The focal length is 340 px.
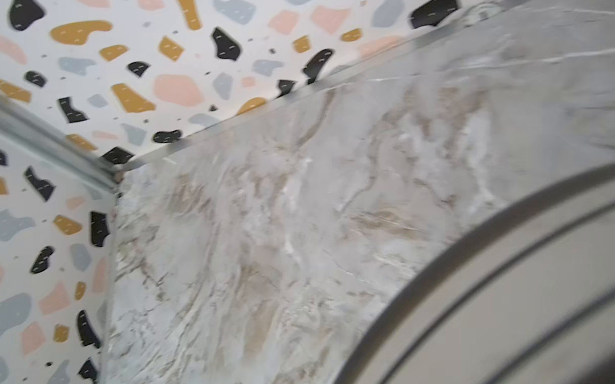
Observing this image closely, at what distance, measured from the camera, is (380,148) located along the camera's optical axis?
1.264 feet

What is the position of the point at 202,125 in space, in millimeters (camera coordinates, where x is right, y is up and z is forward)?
(-159, 89, 533)

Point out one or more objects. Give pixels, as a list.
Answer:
- earcup (513, 317)

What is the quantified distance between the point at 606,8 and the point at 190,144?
1.679ft

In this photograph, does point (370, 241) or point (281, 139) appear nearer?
point (370, 241)

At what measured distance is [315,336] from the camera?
12.59 inches

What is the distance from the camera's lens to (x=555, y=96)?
1.105ft

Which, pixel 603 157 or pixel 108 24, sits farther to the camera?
pixel 108 24

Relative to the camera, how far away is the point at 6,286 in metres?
0.400

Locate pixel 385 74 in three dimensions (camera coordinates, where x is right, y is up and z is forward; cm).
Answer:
(9.3, 12.6, 42.7)

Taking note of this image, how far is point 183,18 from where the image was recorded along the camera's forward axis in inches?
15.94

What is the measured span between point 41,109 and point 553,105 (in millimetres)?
601

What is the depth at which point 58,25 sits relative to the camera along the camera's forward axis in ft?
1.286

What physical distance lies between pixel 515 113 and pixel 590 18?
4.56 inches

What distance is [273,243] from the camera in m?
0.384

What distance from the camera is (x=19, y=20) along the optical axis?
0.383 meters

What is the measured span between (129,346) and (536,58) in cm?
54.3

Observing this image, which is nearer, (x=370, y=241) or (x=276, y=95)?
(x=370, y=241)
